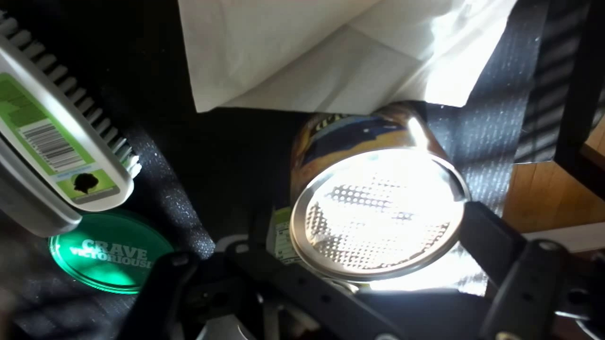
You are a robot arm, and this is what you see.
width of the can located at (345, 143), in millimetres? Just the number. 73
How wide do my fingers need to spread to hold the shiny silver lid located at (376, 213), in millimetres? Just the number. 80
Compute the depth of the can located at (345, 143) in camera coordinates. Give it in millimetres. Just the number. 150
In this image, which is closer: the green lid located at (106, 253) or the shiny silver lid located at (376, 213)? shiny silver lid
